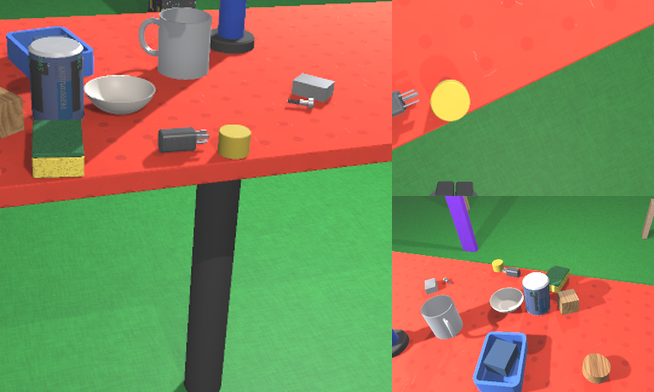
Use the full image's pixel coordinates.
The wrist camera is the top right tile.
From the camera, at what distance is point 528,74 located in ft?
1.502

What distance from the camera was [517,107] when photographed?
1.336 meters

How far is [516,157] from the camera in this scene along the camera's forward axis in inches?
53.55

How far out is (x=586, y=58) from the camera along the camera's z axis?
135.3 centimetres

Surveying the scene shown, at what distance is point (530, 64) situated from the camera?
17.97 inches
